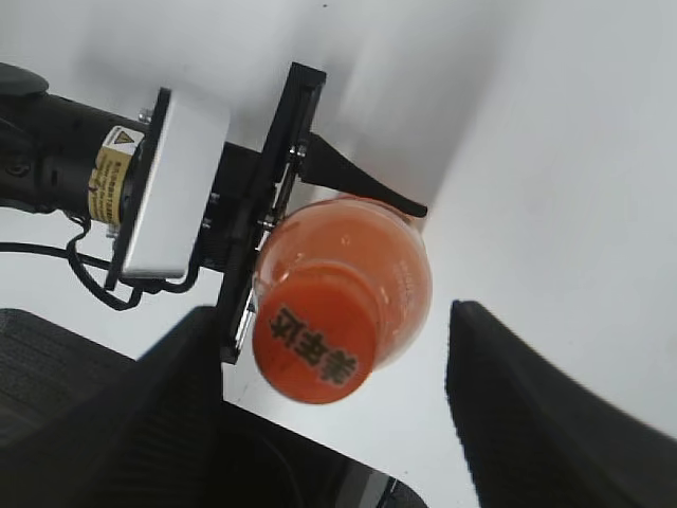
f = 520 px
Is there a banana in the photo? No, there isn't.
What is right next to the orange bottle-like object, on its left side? A black mechanical gripper is right next to it.
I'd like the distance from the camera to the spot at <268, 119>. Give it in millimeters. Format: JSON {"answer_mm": 348}
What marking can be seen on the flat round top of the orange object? It has dark printed characters that look like Chinese writing.
